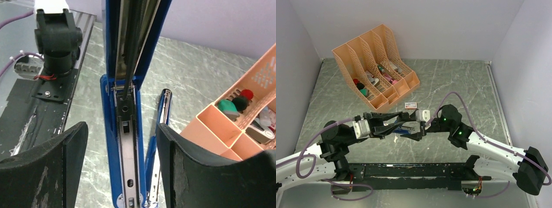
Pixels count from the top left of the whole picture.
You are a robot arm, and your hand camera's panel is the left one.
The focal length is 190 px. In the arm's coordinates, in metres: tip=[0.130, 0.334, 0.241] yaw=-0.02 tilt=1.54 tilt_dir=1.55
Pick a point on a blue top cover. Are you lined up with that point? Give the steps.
Blue top cover: at (132, 39)
Going straight down, the gripper lands at: (121, 126)
Gap right in the image: about -0.009 m (measured in the arm's xy plane; from this camera angle, the point appears right of the landing spot)
Gap up in the image: about 0.013 m
Image right, in the arm's axes = (cos(yaw), sin(yaw)) = (cos(-0.02), sin(-0.02)) = (1.000, -0.020)
Image up, in the arm's axes = (-sin(yaw), cos(yaw)) = (0.020, 1.000)
Move = gap right * image right + gap up * image up = -0.009 * (1.000, -0.020) + 0.013 * (0.020, 1.000) = (-0.009, 0.013) m
Goal = tip + move = (0.130, 0.334) + (-0.009, 0.013) = (0.121, 0.347) m
Distance to move = sqrt((-0.009)^2 + 0.013^2) = 0.016 m
Lined up (within 0.02 m)? 0.016 < 0.02, so yes
